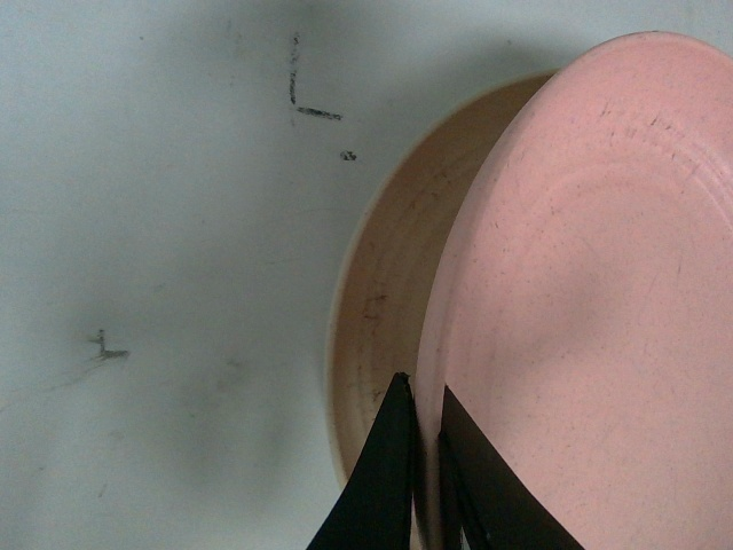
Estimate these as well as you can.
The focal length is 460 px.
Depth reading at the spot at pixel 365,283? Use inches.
It's roughly 6.2 inches from the lens.
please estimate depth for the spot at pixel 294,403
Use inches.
Looks like 6.2 inches.
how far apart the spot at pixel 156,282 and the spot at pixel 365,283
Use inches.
Around 2.7 inches, point to point.
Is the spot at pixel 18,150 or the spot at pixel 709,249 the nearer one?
The spot at pixel 18,150 is closest.
